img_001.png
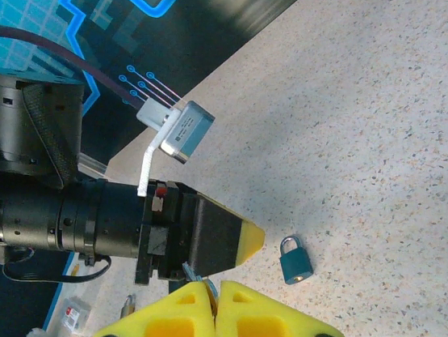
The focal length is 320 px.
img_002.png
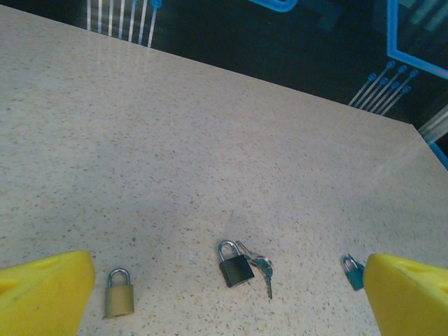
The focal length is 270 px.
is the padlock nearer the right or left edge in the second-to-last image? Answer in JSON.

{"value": "right"}

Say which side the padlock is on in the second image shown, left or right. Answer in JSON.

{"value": "left"}

